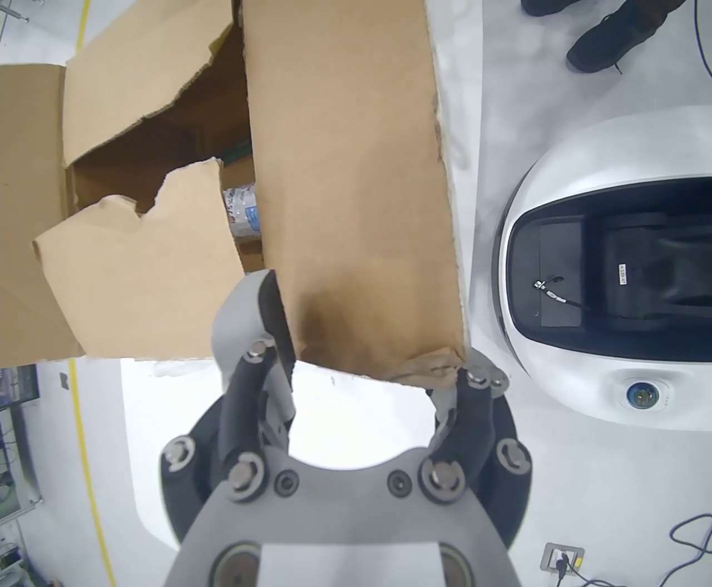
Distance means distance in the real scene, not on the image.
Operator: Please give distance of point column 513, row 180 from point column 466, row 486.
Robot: 94.2 cm
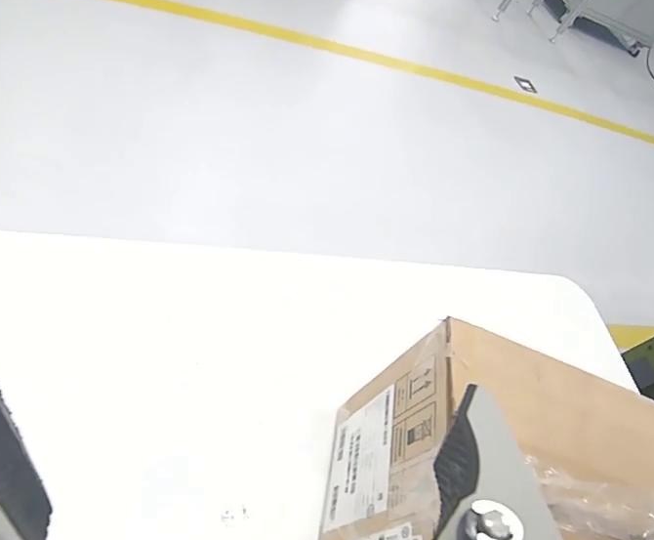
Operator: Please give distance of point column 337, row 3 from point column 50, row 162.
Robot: 190.2 cm
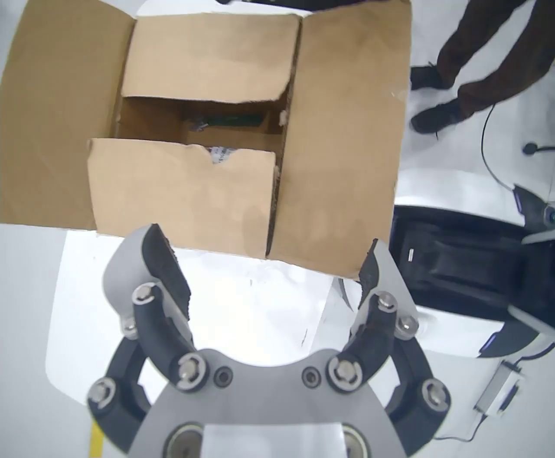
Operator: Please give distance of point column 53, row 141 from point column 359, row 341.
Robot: 36.3 cm
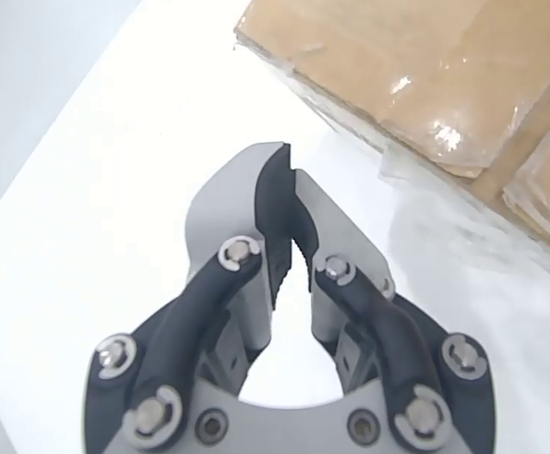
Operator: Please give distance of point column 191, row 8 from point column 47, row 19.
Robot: 148.6 cm
